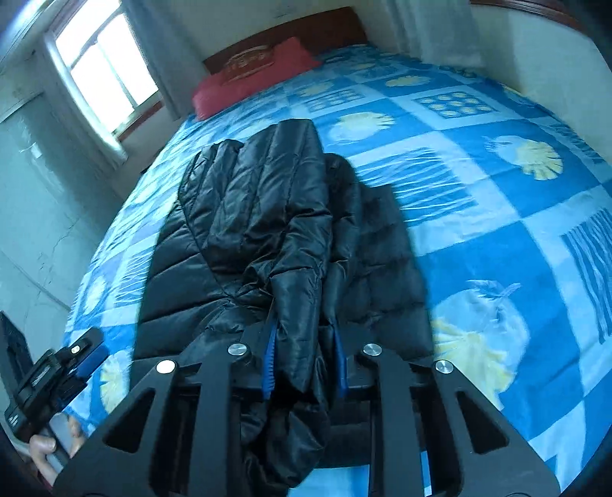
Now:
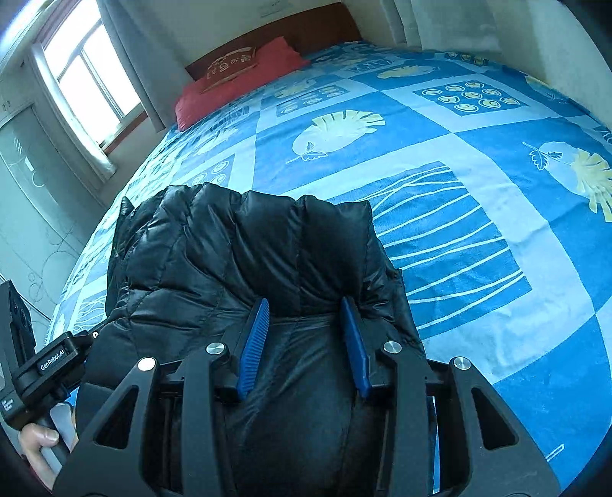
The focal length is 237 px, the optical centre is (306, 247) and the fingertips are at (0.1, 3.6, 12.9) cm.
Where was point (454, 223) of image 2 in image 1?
[434, 176]
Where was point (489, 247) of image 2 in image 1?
[453, 186]
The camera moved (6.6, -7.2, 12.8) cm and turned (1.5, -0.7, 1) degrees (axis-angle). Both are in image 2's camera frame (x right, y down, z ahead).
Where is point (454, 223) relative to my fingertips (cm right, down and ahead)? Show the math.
Same point in image 1: (434, 176)
Lens distortion: too large to triangulate
Depth by eye ≈ 14.1 cm
Right of the camera ≈ 10.3 cm
Down from the camera ≈ -1.6 cm
Offset = (right, down, depth) − fingertips = (10.3, -1.6, 14.1) − (0.1, 3.6, 12.9) = (10.2, -5.2, 1.2) cm
Between the fingers? no
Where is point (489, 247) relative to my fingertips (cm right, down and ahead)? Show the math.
Same point in image 1: (453, 186)
Lens distortion: too large to triangulate
Depth by eye ≈ 11.9 cm
Right of the camera ≈ 11.8 cm
Down from the camera ≈ 0.0 cm
Offset = (right, down, depth) − fingertips = (11.8, 0.0, 11.9) − (0.1, 3.6, 12.9) = (11.7, -3.6, -1.0) cm
Between the fingers? no
